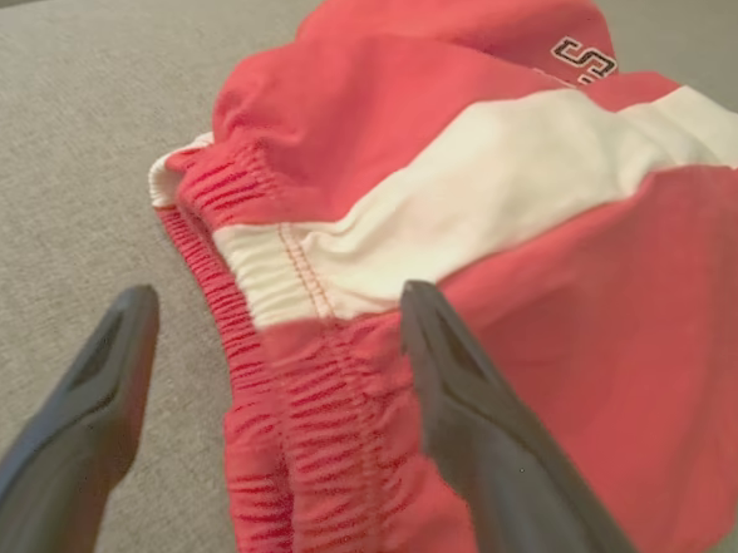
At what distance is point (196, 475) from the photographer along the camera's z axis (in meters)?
0.145

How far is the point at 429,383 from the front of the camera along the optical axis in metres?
0.090

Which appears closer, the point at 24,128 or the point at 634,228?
the point at 634,228

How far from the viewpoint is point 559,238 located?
13.4cm

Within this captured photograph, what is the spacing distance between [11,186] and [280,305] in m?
0.128

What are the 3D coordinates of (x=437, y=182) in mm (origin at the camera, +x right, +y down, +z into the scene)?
(14, -20, 131)

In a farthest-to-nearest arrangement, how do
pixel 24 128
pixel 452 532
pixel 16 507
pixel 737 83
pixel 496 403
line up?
pixel 737 83, pixel 24 128, pixel 452 532, pixel 496 403, pixel 16 507

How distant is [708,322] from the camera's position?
0.172 m

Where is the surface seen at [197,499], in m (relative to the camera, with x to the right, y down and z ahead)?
(-0.040, 0.053, 0.142)

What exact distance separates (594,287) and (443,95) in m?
0.056

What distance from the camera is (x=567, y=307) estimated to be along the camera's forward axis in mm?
140

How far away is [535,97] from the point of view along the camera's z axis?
6.22 inches

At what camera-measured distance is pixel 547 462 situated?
7.6cm

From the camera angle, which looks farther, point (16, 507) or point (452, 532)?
point (452, 532)

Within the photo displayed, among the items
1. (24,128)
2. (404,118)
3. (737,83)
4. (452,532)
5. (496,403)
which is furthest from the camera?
(737,83)

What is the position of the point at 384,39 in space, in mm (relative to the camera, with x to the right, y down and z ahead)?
(4, -61, 156)

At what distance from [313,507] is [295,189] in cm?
6.1

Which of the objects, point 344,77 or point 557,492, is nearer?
point 557,492

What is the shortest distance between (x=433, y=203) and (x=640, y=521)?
0.295 ft

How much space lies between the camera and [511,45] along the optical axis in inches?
8.58

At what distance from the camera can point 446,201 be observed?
0.129 metres

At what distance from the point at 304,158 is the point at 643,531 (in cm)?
11.6

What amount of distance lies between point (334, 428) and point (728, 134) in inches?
7.85
